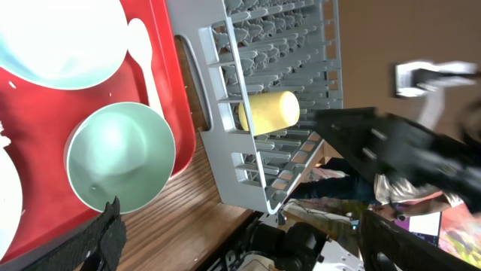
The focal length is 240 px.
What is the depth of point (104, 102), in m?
0.277
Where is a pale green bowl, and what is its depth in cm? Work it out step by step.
Location: (119, 155)
Edges: (97, 111), (144, 205)
Apparent span = sqrt((144 - 97)^2 + (205 - 111)^2) = 105 px
Actual span: about 11.6 cm
Depth = focal length * actual span / apparent span = 240 * 11.6 / 105 = 26.5 cm
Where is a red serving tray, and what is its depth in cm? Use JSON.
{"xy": [42, 111], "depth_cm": 23.1}
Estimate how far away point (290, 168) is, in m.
0.501
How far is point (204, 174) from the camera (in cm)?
42.0
